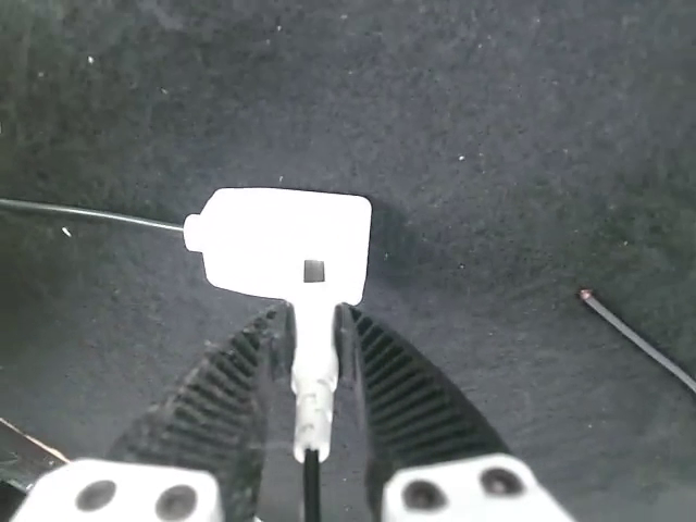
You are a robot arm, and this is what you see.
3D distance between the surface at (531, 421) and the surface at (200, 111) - 168 millimetres
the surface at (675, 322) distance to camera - 164 millimetres
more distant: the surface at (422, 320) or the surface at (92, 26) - The surface at (422, 320)
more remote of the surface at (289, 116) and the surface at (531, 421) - The surface at (531, 421)
